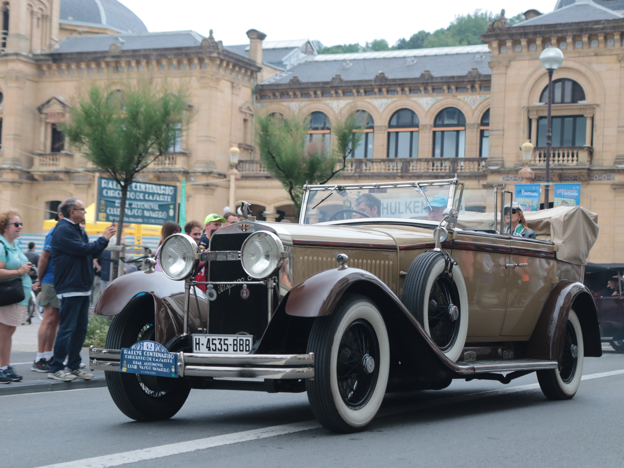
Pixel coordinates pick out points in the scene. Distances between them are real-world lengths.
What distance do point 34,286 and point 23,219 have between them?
3532 centimetres

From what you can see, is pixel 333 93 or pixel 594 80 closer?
pixel 594 80

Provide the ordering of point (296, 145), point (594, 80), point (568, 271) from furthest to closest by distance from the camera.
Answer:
point (594, 80) → point (296, 145) → point (568, 271)

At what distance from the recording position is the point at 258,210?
43.4 m

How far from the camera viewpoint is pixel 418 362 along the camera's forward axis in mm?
6392

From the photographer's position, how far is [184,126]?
2104 centimetres

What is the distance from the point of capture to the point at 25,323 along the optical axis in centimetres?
1337

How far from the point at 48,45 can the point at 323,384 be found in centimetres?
4277

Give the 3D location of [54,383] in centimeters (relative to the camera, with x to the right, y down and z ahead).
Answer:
(-272, 158, 886)

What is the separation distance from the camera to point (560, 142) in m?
35.8

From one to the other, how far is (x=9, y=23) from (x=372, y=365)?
1639 inches

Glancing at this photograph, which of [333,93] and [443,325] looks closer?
[443,325]

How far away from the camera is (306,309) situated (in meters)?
5.48

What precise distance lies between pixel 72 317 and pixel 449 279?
416 cm

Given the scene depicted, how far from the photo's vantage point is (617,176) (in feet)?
113

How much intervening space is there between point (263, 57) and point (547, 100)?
25.9 metres

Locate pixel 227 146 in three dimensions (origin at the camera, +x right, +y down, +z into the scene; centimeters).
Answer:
(-422, -441, 4202)

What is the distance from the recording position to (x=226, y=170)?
4167 centimetres

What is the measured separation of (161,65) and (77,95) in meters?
22.2

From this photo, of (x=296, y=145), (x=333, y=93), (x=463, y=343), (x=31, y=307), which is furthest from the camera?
(x=333, y=93)

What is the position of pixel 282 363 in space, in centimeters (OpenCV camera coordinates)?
(-19, 84, 541)

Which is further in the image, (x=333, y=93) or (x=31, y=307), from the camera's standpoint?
(x=333, y=93)

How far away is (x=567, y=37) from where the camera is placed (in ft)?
115
